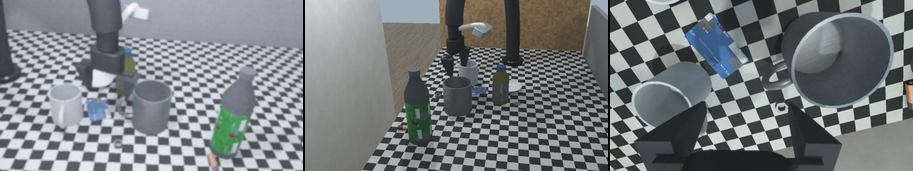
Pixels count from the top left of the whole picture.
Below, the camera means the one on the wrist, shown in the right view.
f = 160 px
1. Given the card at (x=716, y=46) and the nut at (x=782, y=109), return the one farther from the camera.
The nut.
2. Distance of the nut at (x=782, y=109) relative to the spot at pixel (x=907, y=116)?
224 mm.
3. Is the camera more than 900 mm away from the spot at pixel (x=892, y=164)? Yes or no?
No.
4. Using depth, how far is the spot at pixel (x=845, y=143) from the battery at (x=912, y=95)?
474 mm.
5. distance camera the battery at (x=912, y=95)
253 mm.
